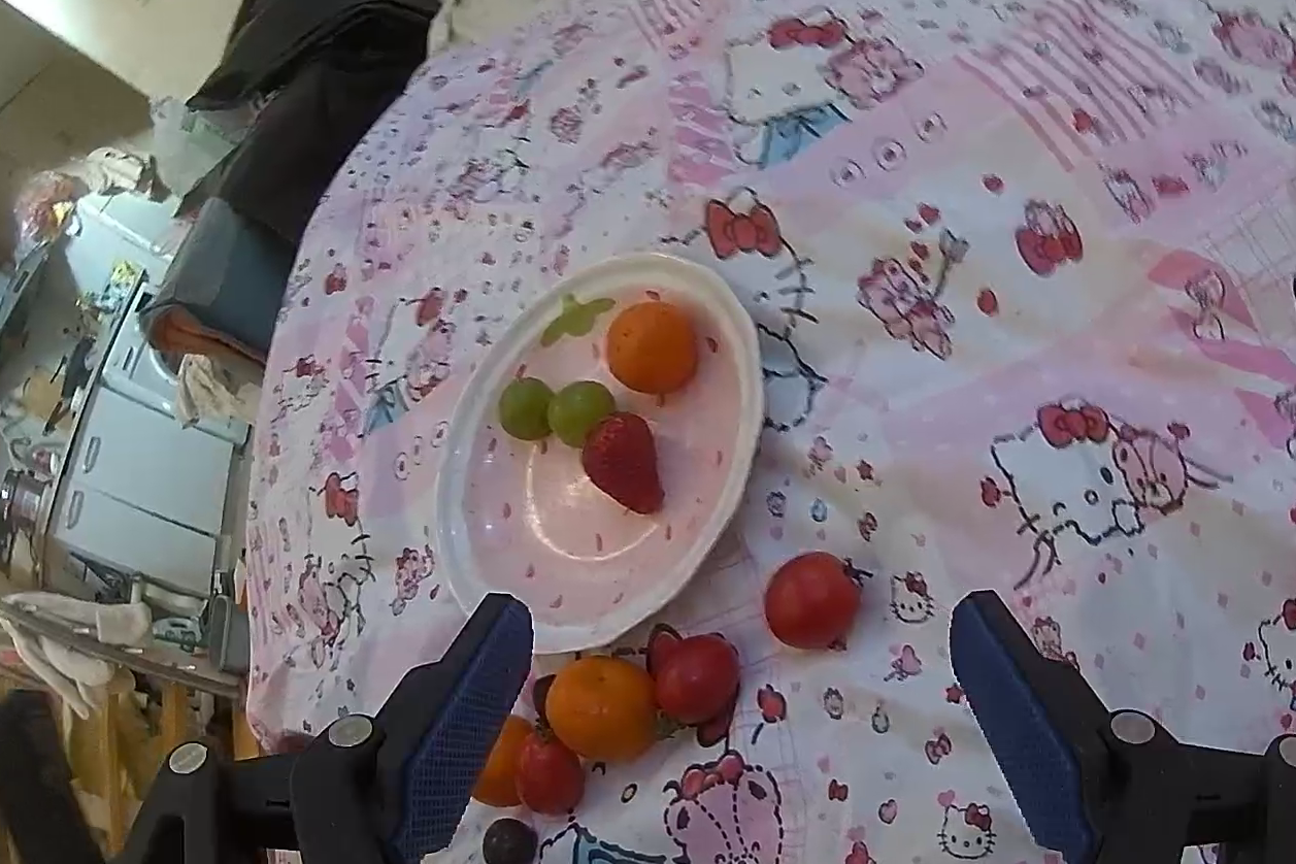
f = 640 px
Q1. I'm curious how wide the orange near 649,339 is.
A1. Roughly 4.1 cm.

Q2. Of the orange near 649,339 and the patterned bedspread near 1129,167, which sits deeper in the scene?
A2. The orange.

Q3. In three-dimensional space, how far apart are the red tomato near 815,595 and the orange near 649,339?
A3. Roughly 13.5 cm.

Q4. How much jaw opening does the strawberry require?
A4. Roughly 3.2 cm.

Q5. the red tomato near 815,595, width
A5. Roughly 3.0 cm.

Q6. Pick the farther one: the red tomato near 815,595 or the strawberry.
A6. The strawberry.

